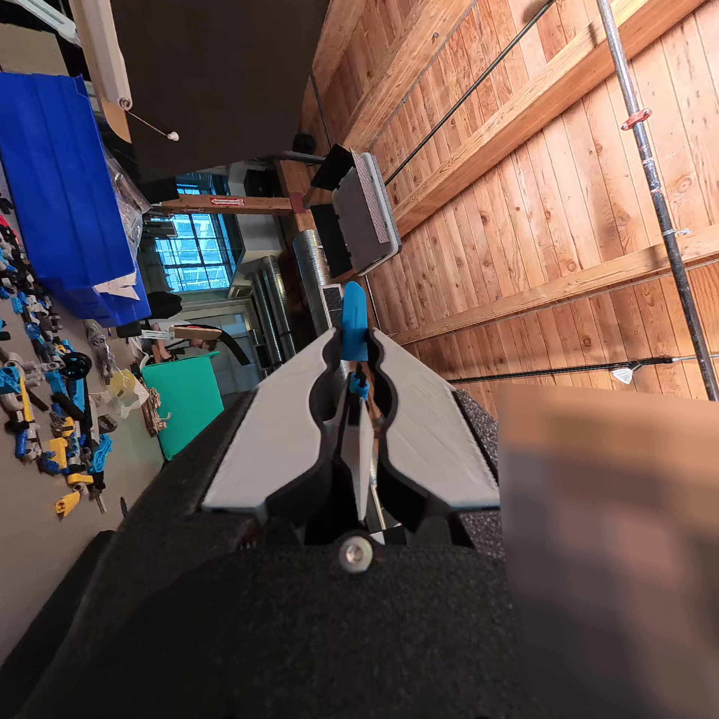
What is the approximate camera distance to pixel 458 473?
6.9 cm

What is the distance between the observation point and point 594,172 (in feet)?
6.751

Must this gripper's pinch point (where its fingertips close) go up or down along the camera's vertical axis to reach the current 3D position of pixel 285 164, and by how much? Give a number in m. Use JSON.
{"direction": "up", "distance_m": 3.030}

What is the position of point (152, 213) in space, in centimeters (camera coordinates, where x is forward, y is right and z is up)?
(333.5, -228.7, 161.2)

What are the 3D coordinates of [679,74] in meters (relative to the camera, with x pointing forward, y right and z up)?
(1.663, 1.762, 1.570)

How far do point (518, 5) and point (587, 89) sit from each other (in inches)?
35.68

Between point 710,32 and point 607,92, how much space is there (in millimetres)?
431

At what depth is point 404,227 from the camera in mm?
3349

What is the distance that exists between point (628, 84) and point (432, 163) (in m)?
1.867

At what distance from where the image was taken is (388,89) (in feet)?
9.998

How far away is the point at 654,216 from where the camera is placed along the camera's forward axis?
1.860 m

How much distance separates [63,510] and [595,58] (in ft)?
9.343

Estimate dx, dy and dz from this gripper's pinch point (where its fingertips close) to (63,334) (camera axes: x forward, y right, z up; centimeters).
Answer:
(26.1, -40.5, 2.0)

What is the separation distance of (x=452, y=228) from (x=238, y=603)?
346.2 centimetres

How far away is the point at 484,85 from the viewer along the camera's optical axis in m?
2.508

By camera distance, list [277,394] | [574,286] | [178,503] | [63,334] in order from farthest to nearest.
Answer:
[574,286]
[63,334]
[277,394]
[178,503]

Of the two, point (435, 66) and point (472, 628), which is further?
point (435, 66)

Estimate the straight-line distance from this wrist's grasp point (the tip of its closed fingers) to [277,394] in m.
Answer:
0.070

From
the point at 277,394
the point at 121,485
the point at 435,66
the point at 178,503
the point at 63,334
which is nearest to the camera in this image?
the point at 178,503

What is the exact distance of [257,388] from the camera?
0.314 feet

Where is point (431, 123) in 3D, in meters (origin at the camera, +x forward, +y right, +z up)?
(2.996, 0.720, 2.341)

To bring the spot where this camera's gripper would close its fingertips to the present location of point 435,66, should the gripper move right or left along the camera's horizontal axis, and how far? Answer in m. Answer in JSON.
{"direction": "right", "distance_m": 0.710}

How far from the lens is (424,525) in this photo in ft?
0.195

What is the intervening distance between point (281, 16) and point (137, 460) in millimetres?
833

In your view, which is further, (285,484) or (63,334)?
(63,334)

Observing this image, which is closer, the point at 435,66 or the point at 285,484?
the point at 285,484

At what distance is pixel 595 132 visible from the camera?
2003 millimetres
